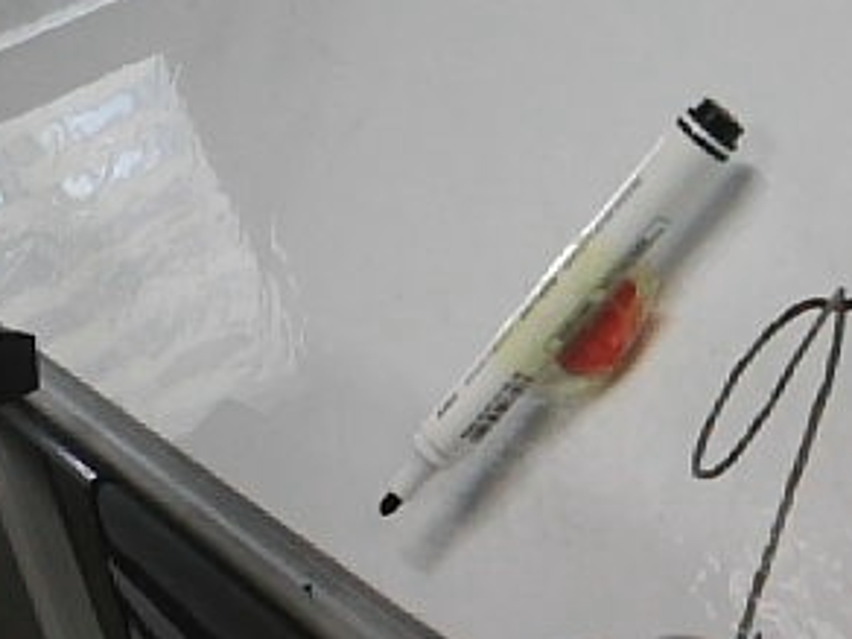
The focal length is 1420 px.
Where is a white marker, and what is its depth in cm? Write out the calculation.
Location: (675, 182)
Edge pixels: (385, 516), (730, 116)
Apparent size = √((730 - 385)² + (516 - 116)²) = 528 px
Physical size ≈ 13.9 cm
Distance from the camera = focal length · physical size / apparent size = 1420 · 13.9 / 528 = 37.4 cm
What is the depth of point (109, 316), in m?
0.571
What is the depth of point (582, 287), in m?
0.350
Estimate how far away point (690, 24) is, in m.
0.385
